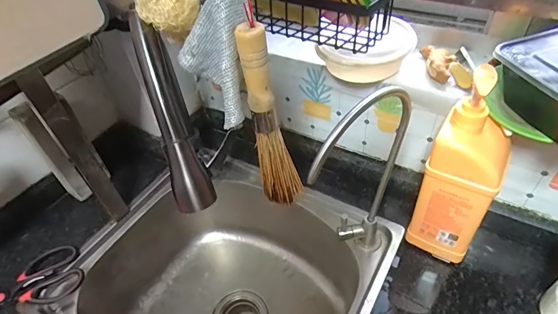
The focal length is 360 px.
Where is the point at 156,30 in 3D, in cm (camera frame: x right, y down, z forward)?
(-13.5, -13.9, 39.2)

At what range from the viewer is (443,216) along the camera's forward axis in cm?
47.4

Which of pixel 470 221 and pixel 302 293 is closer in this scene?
pixel 470 221

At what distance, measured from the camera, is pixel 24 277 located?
0.554 metres

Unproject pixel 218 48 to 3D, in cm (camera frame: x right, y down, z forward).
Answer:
(-6.2, -11.2, 36.8)

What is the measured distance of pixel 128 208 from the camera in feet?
2.136

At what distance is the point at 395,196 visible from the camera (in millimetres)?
623

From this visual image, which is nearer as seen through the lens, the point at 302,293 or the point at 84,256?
the point at 84,256

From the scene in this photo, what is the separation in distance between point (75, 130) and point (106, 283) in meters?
0.281

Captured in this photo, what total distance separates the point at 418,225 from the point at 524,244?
17.8 centimetres

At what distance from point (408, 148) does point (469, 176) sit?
156 mm

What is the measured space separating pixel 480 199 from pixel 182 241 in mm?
597

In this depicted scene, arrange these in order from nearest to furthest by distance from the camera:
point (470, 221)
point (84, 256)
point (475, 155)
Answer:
1. point (475, 155)
2. point (470, 221)
3. point (84, 256)

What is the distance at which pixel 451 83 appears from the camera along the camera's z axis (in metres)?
0.502

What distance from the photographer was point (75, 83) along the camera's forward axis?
2.160ft

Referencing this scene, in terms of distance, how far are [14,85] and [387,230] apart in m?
0.555

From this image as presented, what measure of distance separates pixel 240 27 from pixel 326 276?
1.681ft

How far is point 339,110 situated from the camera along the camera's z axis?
0.598 m

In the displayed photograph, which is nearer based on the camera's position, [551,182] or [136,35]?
[136,35]

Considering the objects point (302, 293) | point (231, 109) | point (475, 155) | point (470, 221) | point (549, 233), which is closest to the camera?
point (231, 109)

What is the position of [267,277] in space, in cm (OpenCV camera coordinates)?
(-2.5, 25.6, 75.8)

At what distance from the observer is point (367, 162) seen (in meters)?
0.628

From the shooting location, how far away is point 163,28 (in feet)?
1.262
